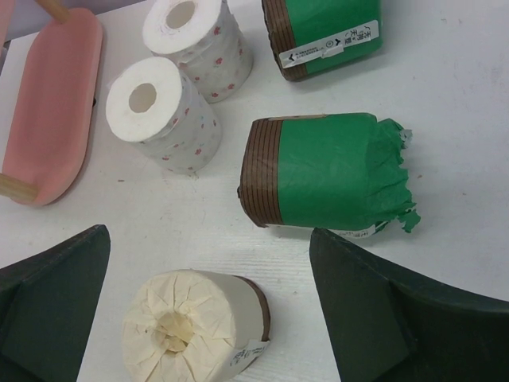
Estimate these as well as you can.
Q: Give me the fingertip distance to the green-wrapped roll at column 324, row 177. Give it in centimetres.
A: about 18.4 cm
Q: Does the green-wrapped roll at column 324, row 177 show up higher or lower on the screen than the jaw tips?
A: higher
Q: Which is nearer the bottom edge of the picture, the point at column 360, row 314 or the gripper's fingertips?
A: the point at column 360, row 314
